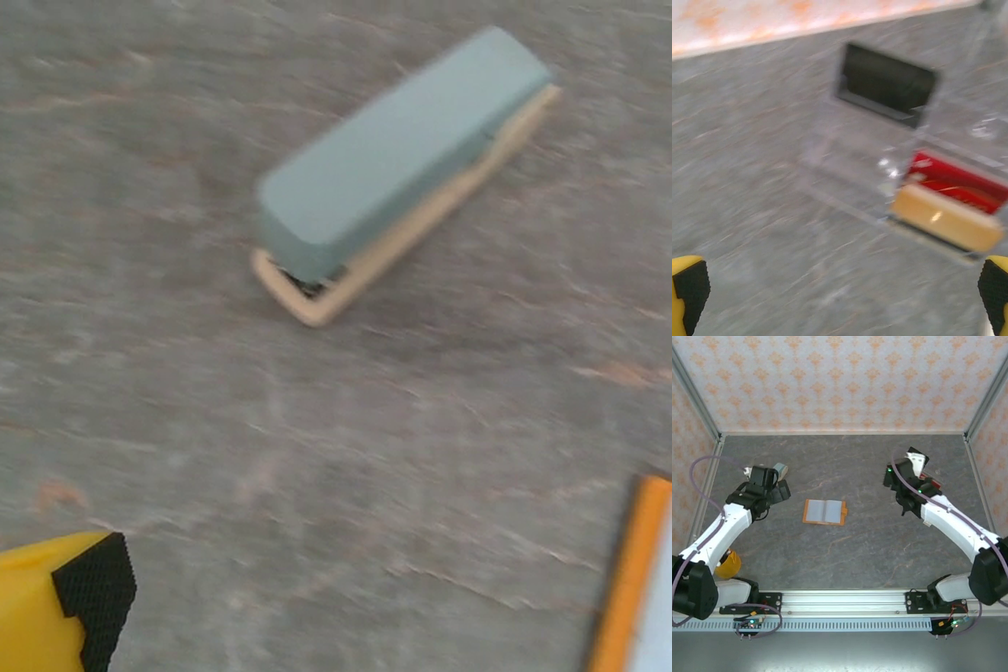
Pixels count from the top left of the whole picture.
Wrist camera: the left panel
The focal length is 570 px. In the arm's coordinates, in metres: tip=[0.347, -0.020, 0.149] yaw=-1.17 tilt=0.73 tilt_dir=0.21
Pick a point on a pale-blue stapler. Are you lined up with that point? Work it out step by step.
Pale-blue stapler: pixel (397, 162)
Going straight down, the gripper lands at: (357, 527)
Error right in the image ≈ 0.008 m
Error up in the image ≈ 0.125 m
Image right, in the arm's axes = (cos(yaw), sin(yaw)) = (cos(-1.17), sin(-1.17)) = (0.390, -0.921)
Image up, in the arm's axes = (-sin(yaw), cos(yaw)) = (0.921, 0.390)
Move = error right × image right + error up × image up = 0.008 × (0.390, -0.921) + 0.125 × (0.921, 0.390) = (0.118, 0.041) m
Target = tip + move = (0.347, -0.020) + (0.118, 0.041) = (0.465, 0.021) m
Length of the move = √(0.118² + 0.041²) = 0.125 m
Lined up (within 0.02 m)? 0.125 ≥ 0.02, so no
